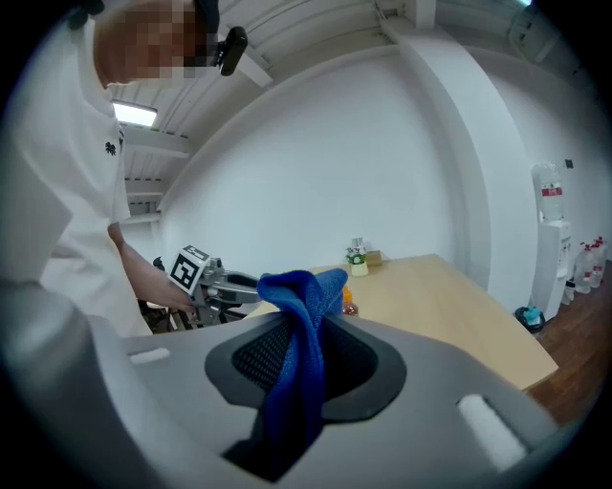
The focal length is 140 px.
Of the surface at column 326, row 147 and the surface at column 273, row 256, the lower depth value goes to the surface at column 326, row 147.
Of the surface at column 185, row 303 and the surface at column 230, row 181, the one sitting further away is the surface at column 230, row 181.
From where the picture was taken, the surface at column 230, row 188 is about 1.54 m away.
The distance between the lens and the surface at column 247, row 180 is 1.42 m.
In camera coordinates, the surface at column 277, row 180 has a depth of 1.27 m.
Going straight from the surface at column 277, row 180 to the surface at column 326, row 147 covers 0.53 m.
